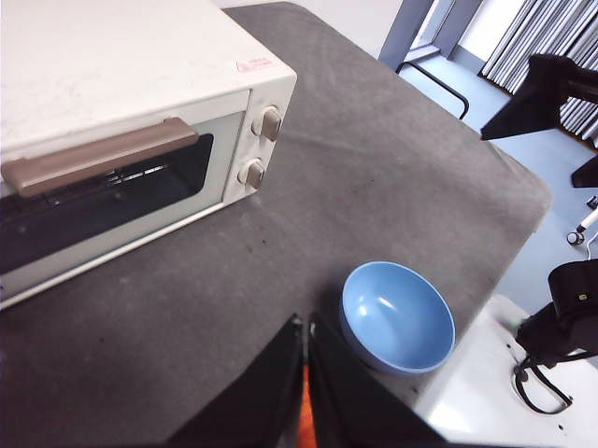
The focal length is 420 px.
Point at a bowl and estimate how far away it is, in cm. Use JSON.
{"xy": [398, 318], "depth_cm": 52.3}
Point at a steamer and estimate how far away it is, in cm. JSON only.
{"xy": [121, 84], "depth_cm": 33.5}
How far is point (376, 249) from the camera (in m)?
0.608
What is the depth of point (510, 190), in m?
0.833
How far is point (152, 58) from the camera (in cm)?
37.2
